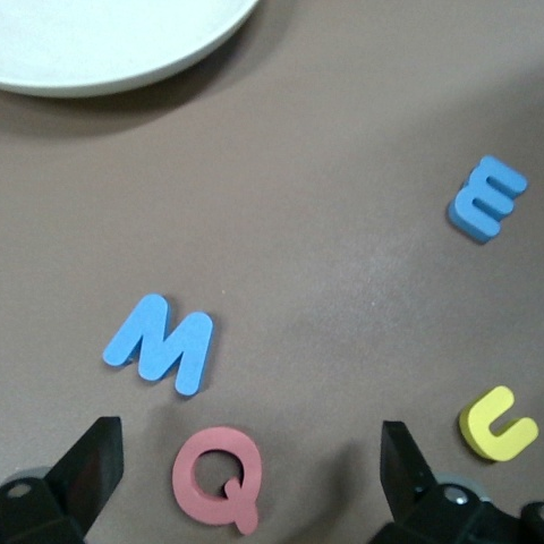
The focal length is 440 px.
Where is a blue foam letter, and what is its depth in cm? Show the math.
Pixel: (144, 329)
Opposite edges: (123, 325), (206, 358)
Apparent span = sqrt((206 - 123)^2 + (358 - 325)^2) = 89 px
Actual span: about 3.5 cm
Distance from the camera = focal length * actual span / apparent span = 440 * 3.5 / 89 = 17.3 cm
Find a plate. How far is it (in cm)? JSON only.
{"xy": [41, 48], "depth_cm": 21.0}
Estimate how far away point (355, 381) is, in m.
0.176
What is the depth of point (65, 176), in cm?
19.4
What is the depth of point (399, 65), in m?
0.225
